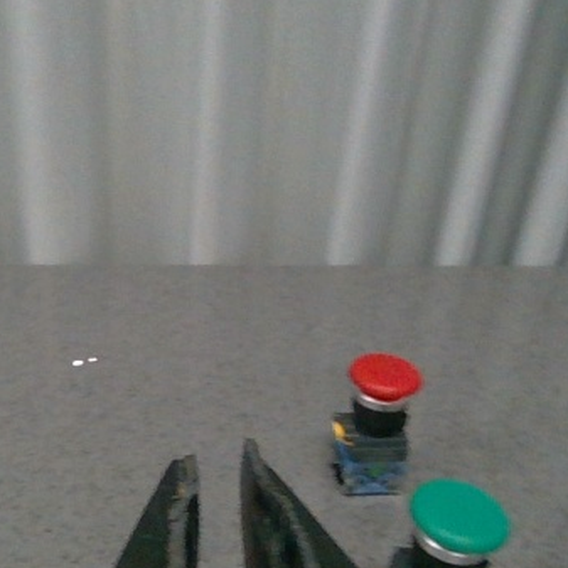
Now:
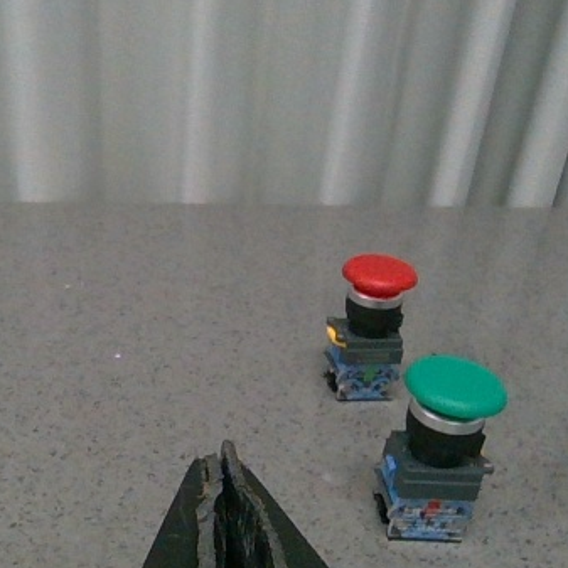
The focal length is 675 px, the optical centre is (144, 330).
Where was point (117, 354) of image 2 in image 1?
[127, 442]
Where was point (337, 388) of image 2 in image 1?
[344, 482]
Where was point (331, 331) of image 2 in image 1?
[338, 428]
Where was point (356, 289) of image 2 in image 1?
[362, 391]
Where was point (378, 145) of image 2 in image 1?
[384, 208]
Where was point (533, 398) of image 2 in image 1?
[538, 491]
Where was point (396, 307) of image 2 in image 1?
[401, 410]
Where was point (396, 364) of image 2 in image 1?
[402, 462]
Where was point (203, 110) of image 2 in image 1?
[210, 176]
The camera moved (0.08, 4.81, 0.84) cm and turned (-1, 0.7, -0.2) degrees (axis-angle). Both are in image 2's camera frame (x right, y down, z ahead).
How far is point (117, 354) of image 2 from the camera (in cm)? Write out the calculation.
Match in image 1: (127, 442)
Lens distortion: small
With the camera's turn undone = (127, 442) rotated by (1, -0.7, 0.2) degrees = (118, 430)
Parallax in y = 430 - 354 = 76 px
Pixels from centre = 430 - 330 = 100 px
Depth = (focal length × move down - pixels from centre × move ahead) / parallax = (675 × 4.81 - 100 × 0.84) / 76 = (3246.75 - 84) / 76 = 3162.75 / 76 = 41.6 cm
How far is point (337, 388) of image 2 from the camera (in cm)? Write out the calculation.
Match in image 1: (344, 482)
Lens distortion: small
With the camera's turn undone = (344, 482) rotated by (1, -0.7, 0.2) degrees = (334, 470)
Parallax in y = 470 - 388 = 82 px
Pixels from centre = 470 - 330 = 140 px
Depth = (focal length × move down - pixels from centre × move ahead) / parallax = (675 × 4.81 - 140 × 0.84) / 82 = (3246.75 - 117.6) / 82 = 3129.15 / 82 = 38.2 cm
